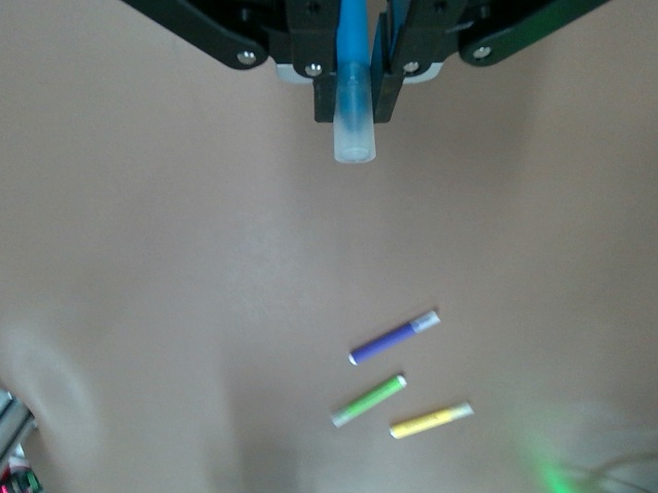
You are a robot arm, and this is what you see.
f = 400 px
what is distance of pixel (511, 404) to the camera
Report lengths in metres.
The depth is 0.640 meters.
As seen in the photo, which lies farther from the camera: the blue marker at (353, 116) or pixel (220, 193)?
I think pixel (220, 193).
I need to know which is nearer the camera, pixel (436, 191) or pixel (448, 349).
Pixel (436, 191) is closest.
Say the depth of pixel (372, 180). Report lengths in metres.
0.422 meters from the camera.
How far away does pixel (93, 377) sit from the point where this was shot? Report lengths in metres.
0.529 meters, roughly.
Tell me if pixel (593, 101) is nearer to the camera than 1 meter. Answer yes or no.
Yes.
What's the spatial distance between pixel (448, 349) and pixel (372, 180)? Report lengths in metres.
My estimate is 0.287 meters.
